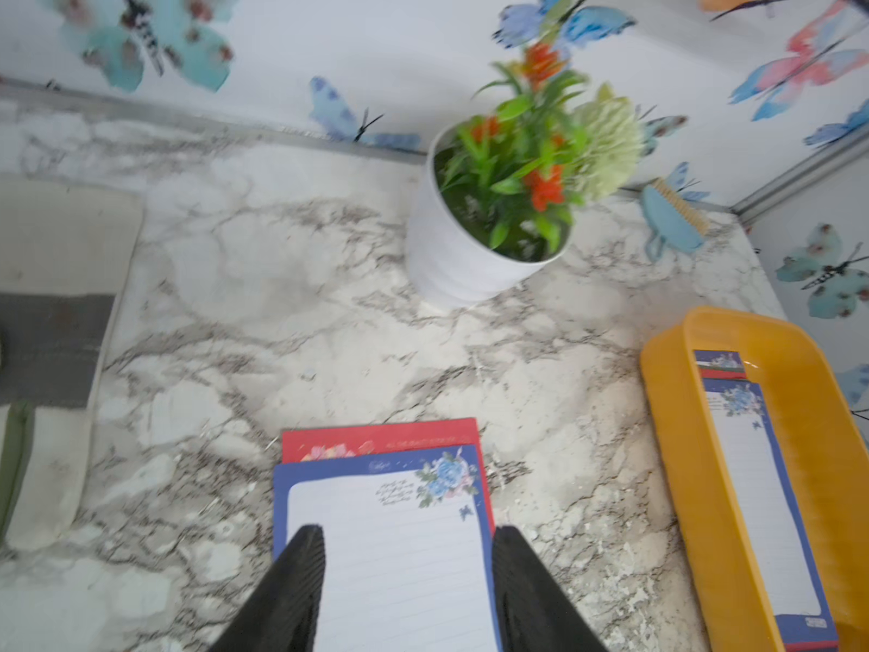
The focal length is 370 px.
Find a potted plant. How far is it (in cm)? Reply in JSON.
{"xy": [525, 161], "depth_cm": 21.8}
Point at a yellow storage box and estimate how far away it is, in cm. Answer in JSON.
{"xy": [717, 544], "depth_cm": 32.5}
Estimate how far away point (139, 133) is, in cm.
31.6
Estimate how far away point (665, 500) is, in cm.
37.5
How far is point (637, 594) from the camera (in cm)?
32.9
